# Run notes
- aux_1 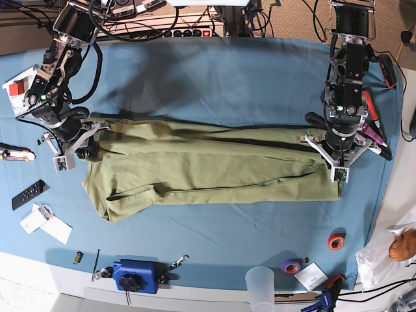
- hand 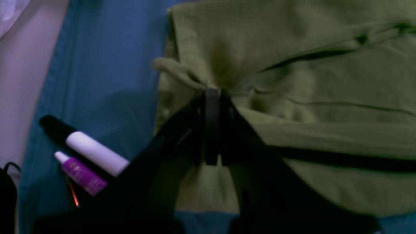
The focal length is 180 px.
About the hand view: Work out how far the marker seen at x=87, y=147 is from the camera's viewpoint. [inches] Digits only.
6.4
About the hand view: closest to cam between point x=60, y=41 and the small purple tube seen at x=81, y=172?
small purple tube seen at x=81, y=172
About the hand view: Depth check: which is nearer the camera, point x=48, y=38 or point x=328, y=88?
point x=328, y=88
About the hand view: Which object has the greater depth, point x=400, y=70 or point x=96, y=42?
point x=96, y=42
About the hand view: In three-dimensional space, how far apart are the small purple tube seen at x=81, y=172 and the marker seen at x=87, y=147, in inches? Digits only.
0.9
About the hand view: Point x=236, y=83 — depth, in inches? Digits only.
5.8
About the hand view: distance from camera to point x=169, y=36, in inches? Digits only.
7.2
